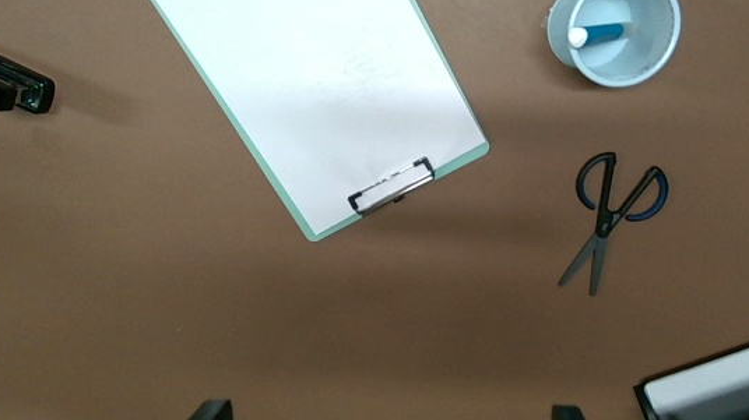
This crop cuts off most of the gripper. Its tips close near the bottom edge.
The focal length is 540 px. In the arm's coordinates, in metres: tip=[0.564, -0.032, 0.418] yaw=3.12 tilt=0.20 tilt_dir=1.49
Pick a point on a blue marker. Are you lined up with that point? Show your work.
Blue marker: pixel (583, 36)
Spot straight below the gripper: (421, 155)
Offset right in the image: about 0.128 m
Offset up in the image: about 0.114 m
Image right, in the arm's axes = (cos(yaw), sin(yaw)) = (cos(3.12), sin(3.12)) = (-1.000, 0.022)
Image up, in the arm's axes = (-sin(yaw), cos(yaw)) = (-0.022, -1.000)
Move = offset right * image right + offset up * image up = 0.128 * (-1.000, 0.022) + 0.114 * (-0.022, -1.000) = (-0.131, -0.111) m
New position = tip + move = (0.564, -0.032) + (-0.131, -0.111) = (0.433, -0.143) m
Distance to move = sqrt((-0.131)^2 + (-0.111)^2) = 0.172 m
Lined up (within 0.02 m)? 0.172 >= 0.02, so no
